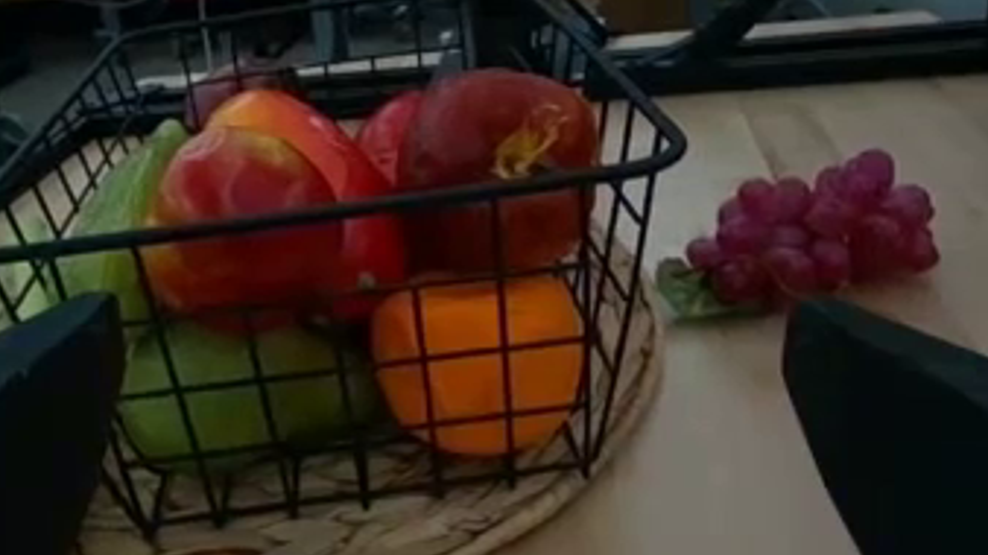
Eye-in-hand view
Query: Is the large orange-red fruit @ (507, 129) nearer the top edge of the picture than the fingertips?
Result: Yes.
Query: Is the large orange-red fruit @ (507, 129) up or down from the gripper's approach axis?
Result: The gripper should go down.
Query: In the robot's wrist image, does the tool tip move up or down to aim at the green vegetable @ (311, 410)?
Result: Camera frame says down.
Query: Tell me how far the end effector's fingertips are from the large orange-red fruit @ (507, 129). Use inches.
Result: Something like 8.9 inches.
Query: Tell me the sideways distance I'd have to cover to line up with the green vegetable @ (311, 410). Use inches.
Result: Roughly 1.5 inches left.
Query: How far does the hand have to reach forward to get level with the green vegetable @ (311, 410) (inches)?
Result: It's 7.5 inches.
